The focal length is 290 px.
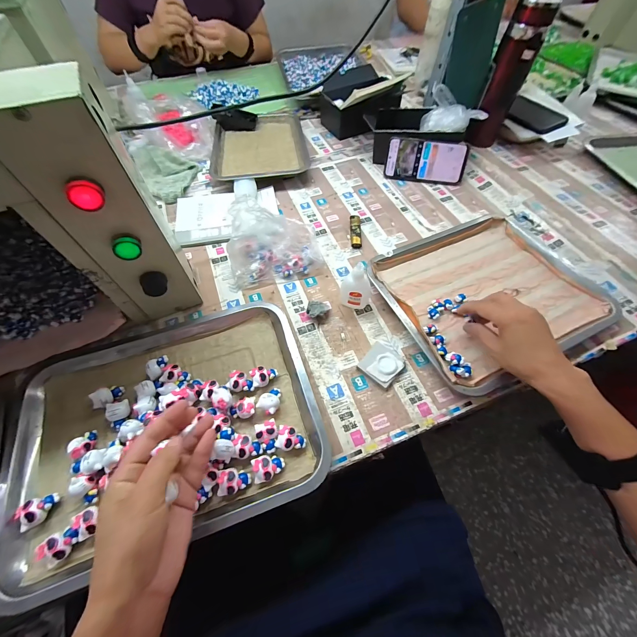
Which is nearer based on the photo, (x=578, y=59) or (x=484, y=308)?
(x=484, y=308)

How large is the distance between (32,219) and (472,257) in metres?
0.595

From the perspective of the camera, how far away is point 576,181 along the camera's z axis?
580mm

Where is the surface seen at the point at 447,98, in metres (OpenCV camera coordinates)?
(0.275, -0.468, 0.609)

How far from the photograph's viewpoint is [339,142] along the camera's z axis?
71.2 cm

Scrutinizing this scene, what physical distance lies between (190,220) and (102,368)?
303 mm

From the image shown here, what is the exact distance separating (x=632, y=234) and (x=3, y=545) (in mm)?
959

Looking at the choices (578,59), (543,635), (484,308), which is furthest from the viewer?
(578,59)

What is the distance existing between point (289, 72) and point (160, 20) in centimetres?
33.9

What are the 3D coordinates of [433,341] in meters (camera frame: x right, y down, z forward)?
(0.166, 0.033, 0.412)

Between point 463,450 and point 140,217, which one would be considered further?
point 463,450

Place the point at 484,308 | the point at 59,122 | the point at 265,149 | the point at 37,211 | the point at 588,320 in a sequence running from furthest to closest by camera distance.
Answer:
the point at 265,149, the point at 588,320, the point at 484,308, the point at 37,211, the point at 59,122

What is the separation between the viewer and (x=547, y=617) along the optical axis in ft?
2.467

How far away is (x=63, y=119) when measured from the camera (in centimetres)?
22.9

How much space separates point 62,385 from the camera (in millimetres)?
377

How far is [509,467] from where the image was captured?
939 millimetres

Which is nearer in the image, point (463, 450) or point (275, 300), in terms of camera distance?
point (275, 300)

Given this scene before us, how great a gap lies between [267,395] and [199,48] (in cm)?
109.5

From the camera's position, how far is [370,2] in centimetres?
156.0

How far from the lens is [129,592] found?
19.6cm

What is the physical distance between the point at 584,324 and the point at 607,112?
68.3 centimetres

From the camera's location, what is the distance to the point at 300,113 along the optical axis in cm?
76.2

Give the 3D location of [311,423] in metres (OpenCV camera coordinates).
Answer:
(-0.009, 0.128, 0.350)
